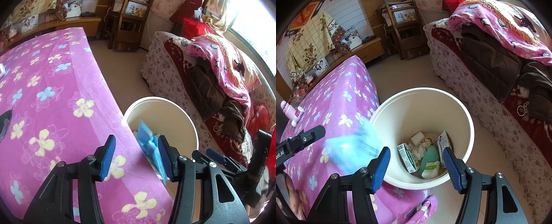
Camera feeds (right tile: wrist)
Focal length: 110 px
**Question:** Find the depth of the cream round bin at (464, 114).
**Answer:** The cream round bin at (464, 114) sits about 234 mm away.

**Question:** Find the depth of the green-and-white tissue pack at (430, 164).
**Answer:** The green-and-white tissue pack at (430, 164) sits about 373 mm away.

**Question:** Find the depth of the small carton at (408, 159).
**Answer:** The small carton at (408, 159) sits about 377 mm away.

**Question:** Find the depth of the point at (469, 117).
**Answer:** The point at (469, 117) sits about 220 mm away.

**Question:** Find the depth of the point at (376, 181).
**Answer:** The point at (376, 181) sits about 71 mm away.

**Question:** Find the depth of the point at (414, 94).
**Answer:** The point at (414, 94) sits about 312 mm away.

